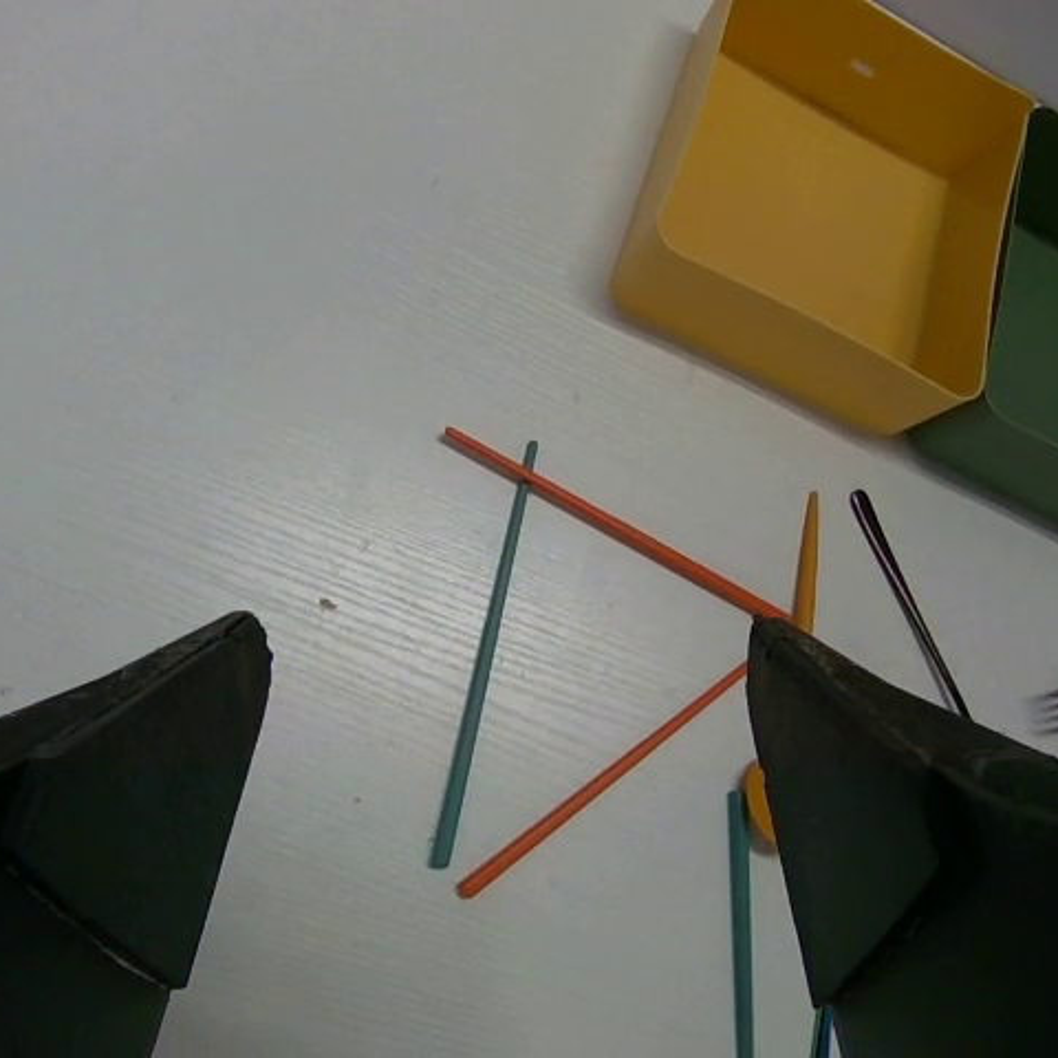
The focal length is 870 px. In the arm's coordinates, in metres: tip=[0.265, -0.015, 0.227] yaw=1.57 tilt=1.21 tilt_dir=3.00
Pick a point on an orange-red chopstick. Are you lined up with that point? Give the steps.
Orange-red chopstick: at (470, 446)
Where the gripper would land, going straight down: (339, 728)
Offset right in the image ≈ 0.049 m
Offset up in the image ≈ 0.125 m
Image right, in the arm's axes = (cos(yaw), sin(yaw)) = (cos(1.57), sin(1.57)) = (0.001, 1.000)
Image up, in the arm's axes = (-sin(yaw), cos(yaw)) = (-1.000, 0.001)
Move = offset right × image right + offset up × image up = 0.049 × (0.001, 1.000) + 0.125 × (-1.000, 0.001) = (-0.125, 0.049) m
Target = tip + move = (0.265, -0.015) + (-0.125, 0.049) = (0.140, 0.034) m
Length of the move = √((-0.125)² + 0.049²) = 0.134 m
Lined up (within 0.02 m)? 0.134 ≥ 0.02, so no
